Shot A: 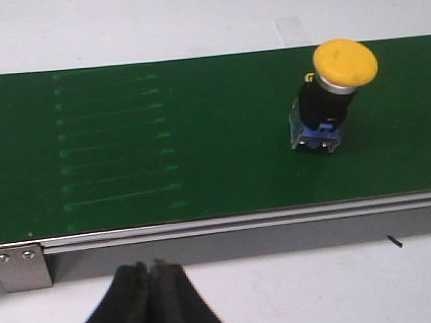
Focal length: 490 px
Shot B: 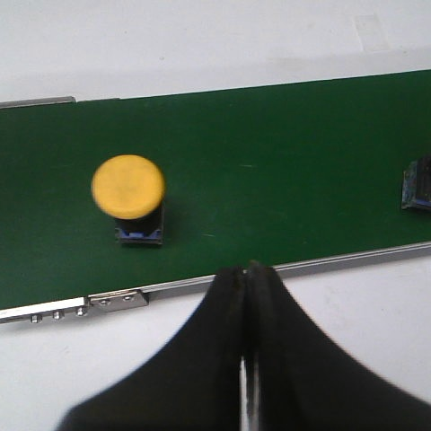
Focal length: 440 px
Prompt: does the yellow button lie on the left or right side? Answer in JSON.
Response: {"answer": "left"}

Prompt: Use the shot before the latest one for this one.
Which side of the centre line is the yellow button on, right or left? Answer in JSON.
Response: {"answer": "right"}

